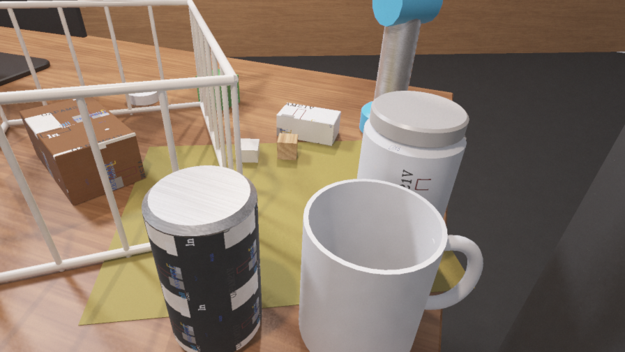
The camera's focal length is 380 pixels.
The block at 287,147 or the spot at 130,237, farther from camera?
block at 287,147
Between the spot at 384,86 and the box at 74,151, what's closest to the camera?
box at 74,151
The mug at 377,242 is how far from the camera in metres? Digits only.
0.304
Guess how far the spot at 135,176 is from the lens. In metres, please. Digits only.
0.430
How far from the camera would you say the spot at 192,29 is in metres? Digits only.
0.539
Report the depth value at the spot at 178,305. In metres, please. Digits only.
0.237
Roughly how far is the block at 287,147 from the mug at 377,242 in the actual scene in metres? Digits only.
0.213
